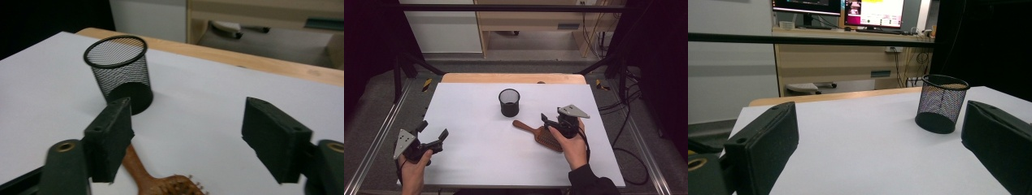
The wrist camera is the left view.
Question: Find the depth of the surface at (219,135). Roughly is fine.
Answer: 10 inches

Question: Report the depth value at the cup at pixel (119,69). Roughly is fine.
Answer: 9 inches

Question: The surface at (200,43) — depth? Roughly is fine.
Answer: 69 inches

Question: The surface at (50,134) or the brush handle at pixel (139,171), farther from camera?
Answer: the surface at (50,134)

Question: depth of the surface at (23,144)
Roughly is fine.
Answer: 10 inches

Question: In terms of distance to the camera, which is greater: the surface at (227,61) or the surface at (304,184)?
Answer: the surface at (227,61)

